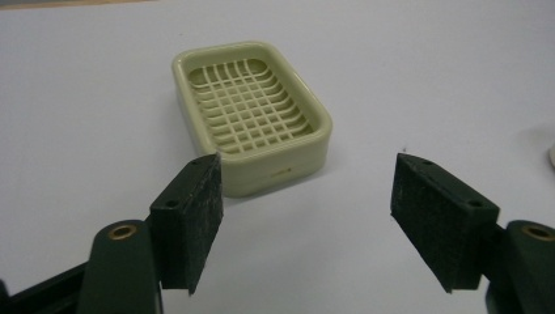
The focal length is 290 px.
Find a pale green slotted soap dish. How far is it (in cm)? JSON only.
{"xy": [259, 121], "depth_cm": 20.1}
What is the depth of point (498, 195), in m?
0.19
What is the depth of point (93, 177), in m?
0.18
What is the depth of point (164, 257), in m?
0.07
